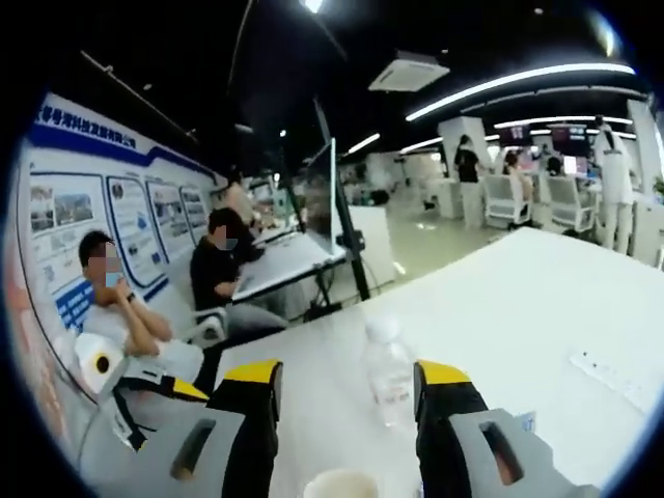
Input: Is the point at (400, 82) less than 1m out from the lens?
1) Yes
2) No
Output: 2) No
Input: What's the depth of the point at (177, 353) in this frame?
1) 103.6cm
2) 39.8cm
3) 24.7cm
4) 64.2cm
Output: 4) 64.2cm
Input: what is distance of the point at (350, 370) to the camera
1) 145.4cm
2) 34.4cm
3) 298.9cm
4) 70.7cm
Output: 2) 34.4cm
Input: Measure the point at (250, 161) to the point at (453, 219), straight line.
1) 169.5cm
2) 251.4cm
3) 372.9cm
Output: 3) 372.9cm
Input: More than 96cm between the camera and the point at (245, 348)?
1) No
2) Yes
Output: 1) No
